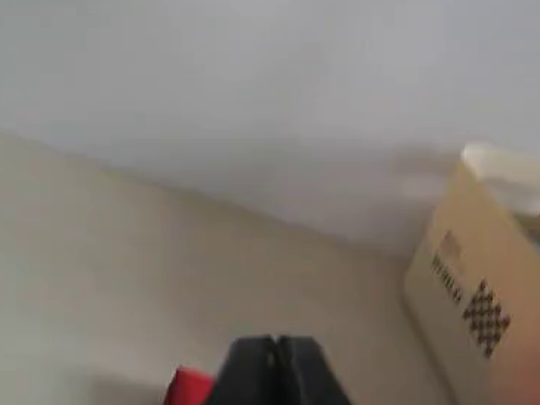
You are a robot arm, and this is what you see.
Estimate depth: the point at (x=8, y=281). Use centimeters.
47.7 cm from the camera.
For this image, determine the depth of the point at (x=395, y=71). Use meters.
0.568 m, roughly.
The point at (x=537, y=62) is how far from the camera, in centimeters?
That's 56.4 cm.
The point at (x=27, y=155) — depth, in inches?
Close to 24.3 in.
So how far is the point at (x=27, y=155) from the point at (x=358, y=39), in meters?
0.292 m or so.
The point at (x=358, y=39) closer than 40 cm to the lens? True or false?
False
